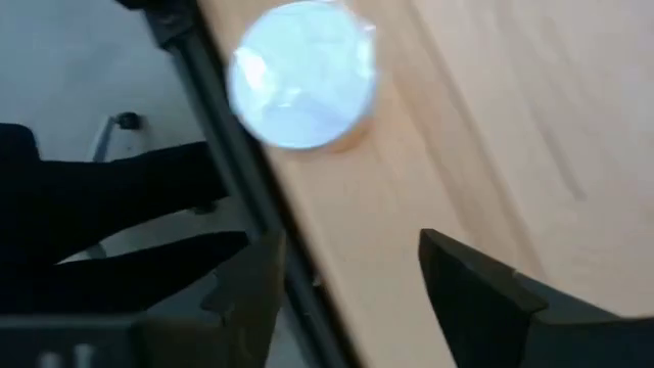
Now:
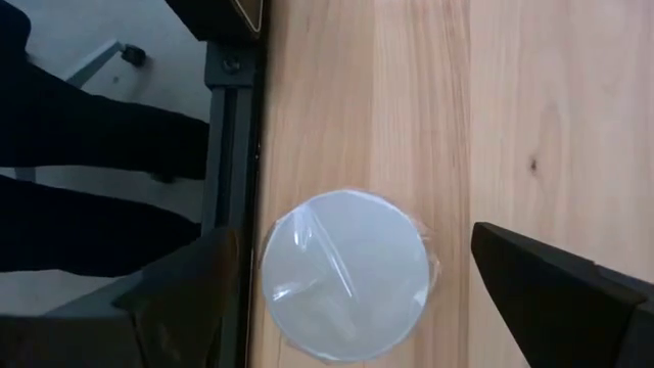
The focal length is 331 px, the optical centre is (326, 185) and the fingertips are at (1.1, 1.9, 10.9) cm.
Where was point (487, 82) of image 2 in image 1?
out of view
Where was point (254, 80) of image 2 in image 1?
[193, 19]
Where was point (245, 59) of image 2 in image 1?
[175, 5]
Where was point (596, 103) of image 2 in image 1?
out of view
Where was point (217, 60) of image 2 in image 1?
[156, 23]
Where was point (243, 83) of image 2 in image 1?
[186, 27]
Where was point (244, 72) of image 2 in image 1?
[182, 18]
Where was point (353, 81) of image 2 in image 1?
out of view
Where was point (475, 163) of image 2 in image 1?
out of view
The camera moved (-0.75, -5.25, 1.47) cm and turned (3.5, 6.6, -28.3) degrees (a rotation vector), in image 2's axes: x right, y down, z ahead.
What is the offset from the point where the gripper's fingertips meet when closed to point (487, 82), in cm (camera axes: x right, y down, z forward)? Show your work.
Match in image 1: out of view, so can't triangulate
Estimated depth ~ 15.5 cm
Right of the camera ~ 7.7 cm
Down from the camera ~ -4.9 cm
Offset = (right, down, depth) - fingertips = (7.7, -4.9, 15.5) - (1.1, 1.9, 10.9) = (6.6, -6.8, 4.6) cm
Would the fingertips close on that exact spot? no
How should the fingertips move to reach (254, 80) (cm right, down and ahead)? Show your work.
Match in image 1: (193, 19)
Lens distortion: small
With the camera's turn undone = (193, 19) rotated by (-3.5, -6.6, 28.3) degrees = (246, -15)
Shift in y = -15 - 80 = -95 px
Pixels from centre = -15 - 185 = -200 px
Depth = (focal length * move down - pixels from centre * move ahead) / shift = (331 * (-5.25) - (-200) * 1.47) / (-95) = (-1737.75 - (-294)) / (-95) = -1443.75 / (-95) = 15.2 cm
Right of the camera = (x - centre x) * depth / focal length = (254 - 326) * 15.2 / 331 = -3.3 cm
Down from the camera = (y - centre y) * depth / focal length = (80 - 185) * 15.2 / 331 = -4.8 cm
Offset = (right, down, depth) - fingertips = (-3.3, -4.8, 15.2) - (1.1, 1.9, 10.9) = (-4.4, -6.7, 4.3) cm
Would the fingertips close on that exact spot? no
